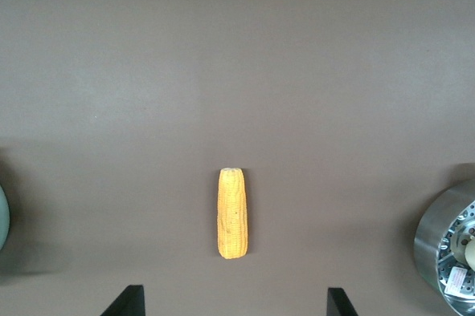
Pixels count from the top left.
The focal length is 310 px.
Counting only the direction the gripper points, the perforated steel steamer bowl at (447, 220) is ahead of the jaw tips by 0.311 m.
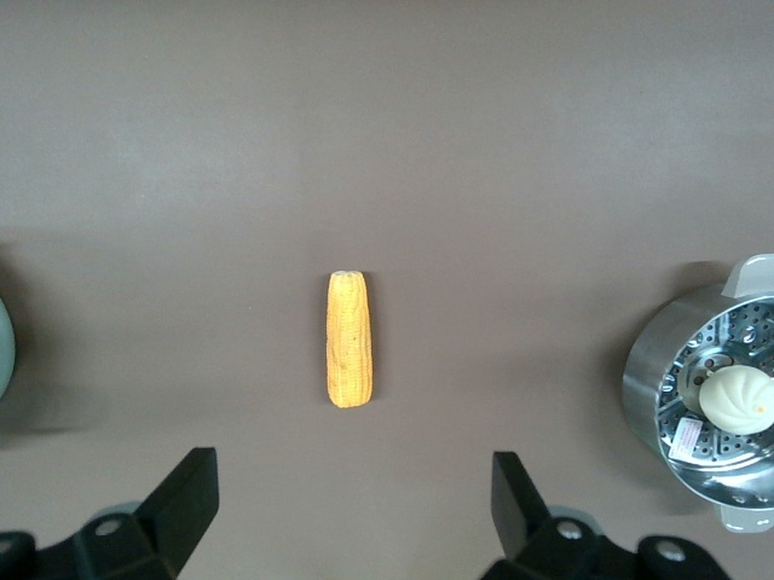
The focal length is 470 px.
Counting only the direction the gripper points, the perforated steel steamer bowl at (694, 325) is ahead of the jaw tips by 0.306 m.
